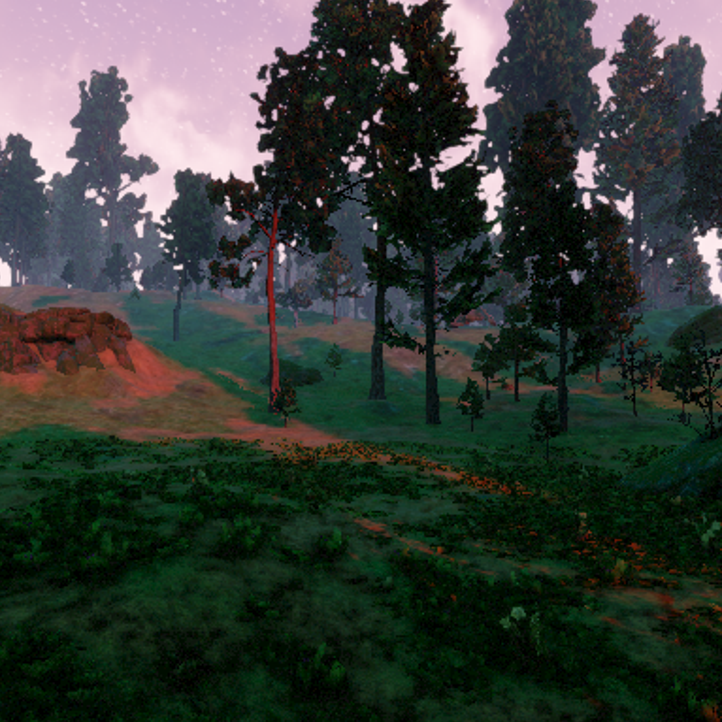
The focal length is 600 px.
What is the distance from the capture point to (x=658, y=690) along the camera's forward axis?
7.50 meters

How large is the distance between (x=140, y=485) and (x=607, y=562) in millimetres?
10553

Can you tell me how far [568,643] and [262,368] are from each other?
63.0 m

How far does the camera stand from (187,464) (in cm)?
2924

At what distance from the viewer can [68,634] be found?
6.81 m

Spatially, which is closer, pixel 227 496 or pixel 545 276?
pixel 227 496

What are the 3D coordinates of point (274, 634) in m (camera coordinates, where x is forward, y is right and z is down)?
(8.29, -1.23, 3.79)

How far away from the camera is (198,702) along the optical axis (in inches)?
254

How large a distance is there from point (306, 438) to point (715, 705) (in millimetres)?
33382

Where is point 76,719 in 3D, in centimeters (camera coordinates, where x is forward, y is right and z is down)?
(571, -281, 352)

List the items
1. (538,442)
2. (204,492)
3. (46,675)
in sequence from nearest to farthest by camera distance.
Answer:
(46,675), (204,492), (538,442)

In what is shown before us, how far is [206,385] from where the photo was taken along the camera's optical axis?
55.9 metres

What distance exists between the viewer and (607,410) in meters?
50.6

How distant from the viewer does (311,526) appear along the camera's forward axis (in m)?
14.3

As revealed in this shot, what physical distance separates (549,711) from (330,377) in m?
58.7

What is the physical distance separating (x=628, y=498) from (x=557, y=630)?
1350 centimetres

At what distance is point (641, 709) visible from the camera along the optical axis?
24.3 feet

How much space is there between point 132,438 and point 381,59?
43.1m

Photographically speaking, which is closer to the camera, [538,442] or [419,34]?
[538,442]

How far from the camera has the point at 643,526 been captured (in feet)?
56.0

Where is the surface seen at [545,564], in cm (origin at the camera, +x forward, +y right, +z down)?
(1380, 404, 452)

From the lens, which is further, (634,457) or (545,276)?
(545,276)

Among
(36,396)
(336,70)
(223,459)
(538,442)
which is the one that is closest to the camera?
(223,459)
